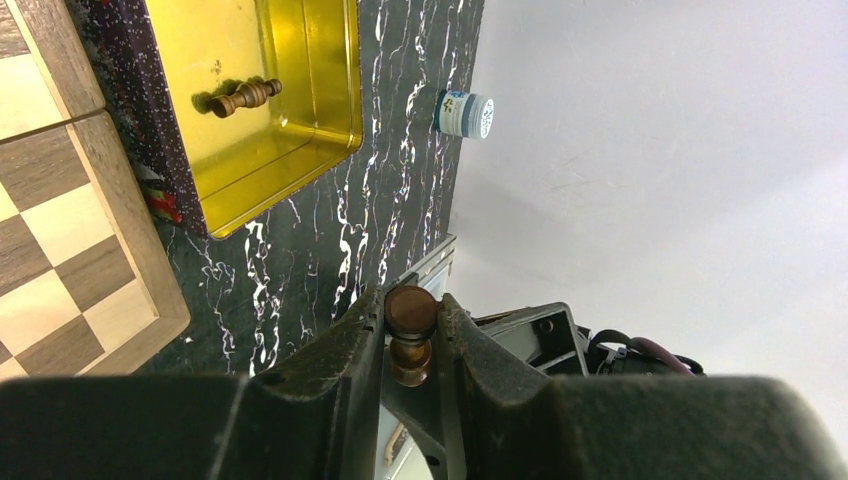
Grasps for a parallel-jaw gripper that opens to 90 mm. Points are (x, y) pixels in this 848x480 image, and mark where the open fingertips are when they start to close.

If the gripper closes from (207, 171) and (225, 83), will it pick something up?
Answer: No

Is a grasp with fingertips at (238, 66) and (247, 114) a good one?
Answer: Yes

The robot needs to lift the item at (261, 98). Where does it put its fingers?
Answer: [[234, 65], [246, 117]]

